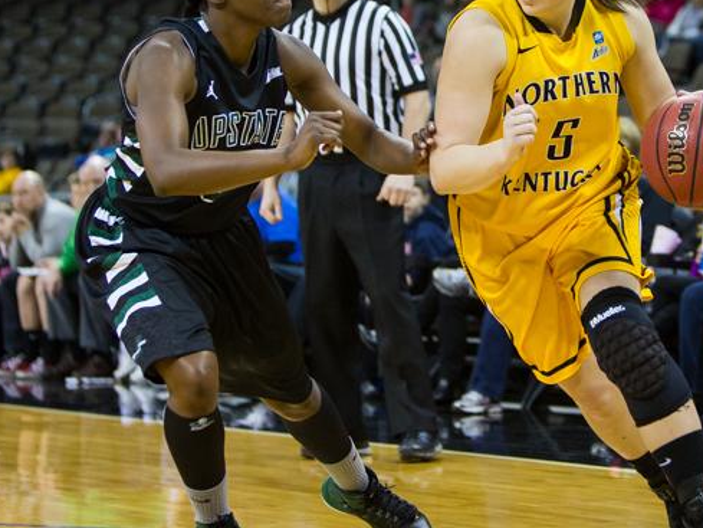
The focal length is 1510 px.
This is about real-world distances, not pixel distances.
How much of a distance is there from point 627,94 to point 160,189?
1213 millimetres

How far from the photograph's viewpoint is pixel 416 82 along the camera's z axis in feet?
18.7

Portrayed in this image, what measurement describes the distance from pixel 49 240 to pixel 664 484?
6.68 m

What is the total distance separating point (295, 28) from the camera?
5.95 metres

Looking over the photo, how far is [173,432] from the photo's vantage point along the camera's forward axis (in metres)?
3.56

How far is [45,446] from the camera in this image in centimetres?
637

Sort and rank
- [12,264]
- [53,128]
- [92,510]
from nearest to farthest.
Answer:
[92,510], [12,264], [53,128]

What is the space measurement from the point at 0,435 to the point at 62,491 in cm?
183

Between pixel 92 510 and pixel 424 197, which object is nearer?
pixel 92 510

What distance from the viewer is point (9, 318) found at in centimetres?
1026

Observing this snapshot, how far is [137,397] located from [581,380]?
497cm

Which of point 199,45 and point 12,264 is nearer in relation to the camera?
point 199,45

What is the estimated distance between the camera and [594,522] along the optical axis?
4.26m

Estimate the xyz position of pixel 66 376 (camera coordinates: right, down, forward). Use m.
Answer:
(-1.81, 0.71, 9.72)

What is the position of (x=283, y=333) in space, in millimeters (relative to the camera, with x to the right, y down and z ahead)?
(-167, 171, 3756)

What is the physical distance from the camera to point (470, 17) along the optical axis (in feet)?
11.8

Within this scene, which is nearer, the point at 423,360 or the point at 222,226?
the point at 222,226

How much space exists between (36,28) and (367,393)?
13.5m

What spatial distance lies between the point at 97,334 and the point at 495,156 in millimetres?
6518

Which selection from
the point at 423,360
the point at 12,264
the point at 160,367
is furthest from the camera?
the point at 12,264

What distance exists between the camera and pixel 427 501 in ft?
15.6

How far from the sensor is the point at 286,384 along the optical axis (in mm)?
3808

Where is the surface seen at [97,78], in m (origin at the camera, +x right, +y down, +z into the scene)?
(-3.07, -2.24, 18.29)
